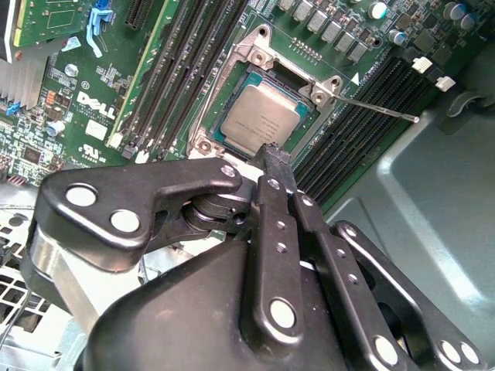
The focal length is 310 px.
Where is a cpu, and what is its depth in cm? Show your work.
Pixel: (263, 116)
Edge pixels: (245, 152), (283, 86)
Apparent size = √((283 − 245)² + (152 − 86)²) = 76 px
True size ≈ 5.1 cm
Depth = focal length × true size / apparent size = 310 × 5.1 / 76 = 20.8 cm
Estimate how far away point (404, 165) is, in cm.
20.8
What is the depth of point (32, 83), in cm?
18.9
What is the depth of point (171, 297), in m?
0.061
